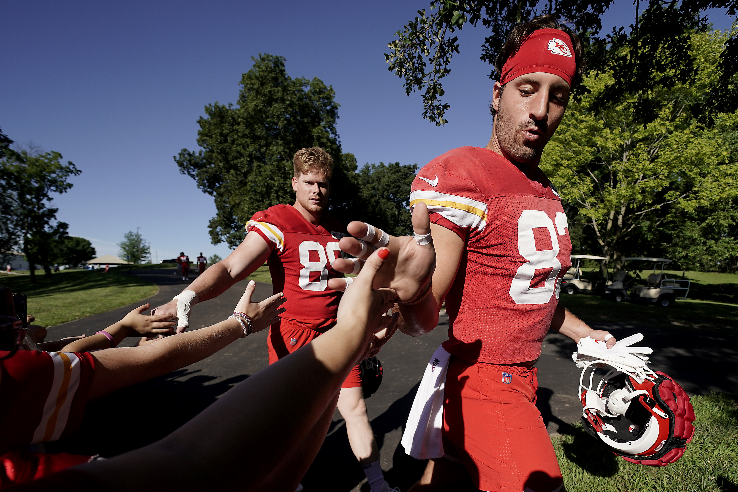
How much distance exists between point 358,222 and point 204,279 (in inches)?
61.5

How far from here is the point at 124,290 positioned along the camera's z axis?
50.4 feet

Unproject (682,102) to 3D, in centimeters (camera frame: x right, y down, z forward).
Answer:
(1376, -633, 1588)

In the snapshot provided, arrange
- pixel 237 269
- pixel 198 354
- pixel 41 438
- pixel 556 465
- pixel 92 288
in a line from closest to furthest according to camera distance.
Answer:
1. pixel 41 438
2. pixel 556 465
3. pixel 198 354
4. pixel 237 269
5. pixel 92 288

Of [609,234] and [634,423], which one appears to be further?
[609,234]

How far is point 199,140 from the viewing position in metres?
28.3

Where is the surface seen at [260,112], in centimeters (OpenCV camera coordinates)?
(-709, -872, 2355)

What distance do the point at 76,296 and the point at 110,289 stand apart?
2219mm

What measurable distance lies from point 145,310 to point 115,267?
46.1m

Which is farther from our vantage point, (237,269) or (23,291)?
(23,291)

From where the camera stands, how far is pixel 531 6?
555 cm

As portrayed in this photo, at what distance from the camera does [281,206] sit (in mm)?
3186

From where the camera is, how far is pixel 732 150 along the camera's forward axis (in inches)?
758

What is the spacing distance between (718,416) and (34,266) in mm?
37176

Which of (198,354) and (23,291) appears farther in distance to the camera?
(23,291)

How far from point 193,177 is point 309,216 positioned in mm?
30928

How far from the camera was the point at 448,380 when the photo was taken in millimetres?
1848

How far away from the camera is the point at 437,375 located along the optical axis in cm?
189

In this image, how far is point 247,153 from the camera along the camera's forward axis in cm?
2294

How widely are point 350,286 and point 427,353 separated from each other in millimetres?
5944

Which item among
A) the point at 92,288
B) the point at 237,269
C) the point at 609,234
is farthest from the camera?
the point at 609,234

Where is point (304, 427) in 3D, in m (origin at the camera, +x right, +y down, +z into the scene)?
(-0.14, 0.40, 0.79)

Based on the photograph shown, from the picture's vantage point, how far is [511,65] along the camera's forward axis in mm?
1939
